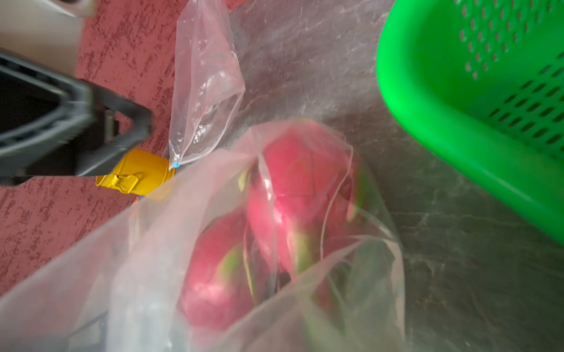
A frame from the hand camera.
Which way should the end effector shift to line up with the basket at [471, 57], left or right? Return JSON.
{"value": "right"}
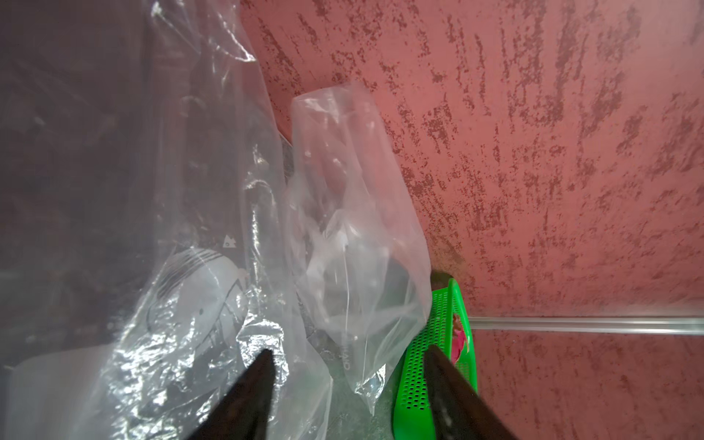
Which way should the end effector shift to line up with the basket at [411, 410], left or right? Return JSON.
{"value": "right"}
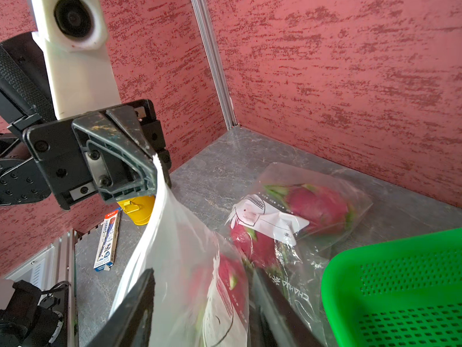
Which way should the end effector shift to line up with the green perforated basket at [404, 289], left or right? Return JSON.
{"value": "right"}
